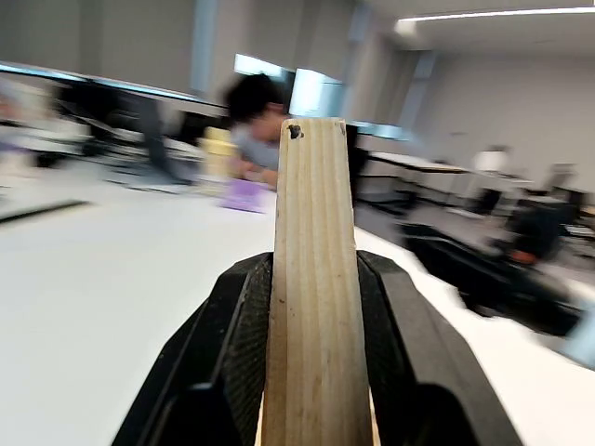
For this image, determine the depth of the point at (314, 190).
approx. 4.0 in
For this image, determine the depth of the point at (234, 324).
approx. 2.4 in
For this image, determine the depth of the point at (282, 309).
approx. 3.3 in
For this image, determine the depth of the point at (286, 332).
approx. 3.2 in
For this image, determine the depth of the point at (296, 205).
approx. 3.9 in
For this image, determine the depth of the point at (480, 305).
approx. 8.4 in
